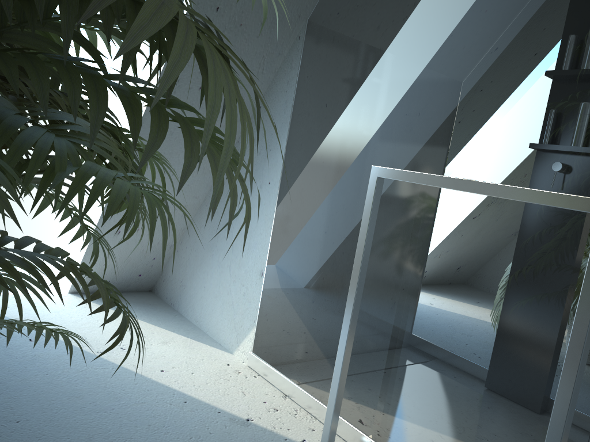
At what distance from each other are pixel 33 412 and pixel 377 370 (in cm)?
101

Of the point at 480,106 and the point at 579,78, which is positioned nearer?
the point at 579,78

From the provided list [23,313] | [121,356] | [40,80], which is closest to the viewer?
[40,80]

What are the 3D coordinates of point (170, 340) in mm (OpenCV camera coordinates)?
(-529, 512, 2178)

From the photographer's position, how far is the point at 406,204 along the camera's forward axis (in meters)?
1.48

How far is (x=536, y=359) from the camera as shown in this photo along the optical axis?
1.16 metres

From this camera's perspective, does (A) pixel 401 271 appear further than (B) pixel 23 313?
No

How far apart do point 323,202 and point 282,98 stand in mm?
494

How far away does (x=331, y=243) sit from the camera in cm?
172

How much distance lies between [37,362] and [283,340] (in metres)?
0.86

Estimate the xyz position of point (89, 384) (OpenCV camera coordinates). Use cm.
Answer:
(-68, 54, 169)

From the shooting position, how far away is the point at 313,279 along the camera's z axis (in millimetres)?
1779

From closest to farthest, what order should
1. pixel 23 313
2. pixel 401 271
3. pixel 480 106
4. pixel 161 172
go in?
pixel 161 172
pixel 480 106
pixel 401 271
pixel 23 313

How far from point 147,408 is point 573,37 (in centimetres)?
154

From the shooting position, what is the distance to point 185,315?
98.7 inches

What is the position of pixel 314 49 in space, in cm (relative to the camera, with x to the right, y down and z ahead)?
(7, -62, 186)

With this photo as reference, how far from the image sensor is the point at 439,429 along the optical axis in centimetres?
135

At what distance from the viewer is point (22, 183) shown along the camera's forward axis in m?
0.41

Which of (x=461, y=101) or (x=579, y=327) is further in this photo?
(x=461, y=101)

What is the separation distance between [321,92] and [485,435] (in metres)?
1.19

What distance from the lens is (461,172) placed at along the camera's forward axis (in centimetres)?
135

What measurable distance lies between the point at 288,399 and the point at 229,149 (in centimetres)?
168

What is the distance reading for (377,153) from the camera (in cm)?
158
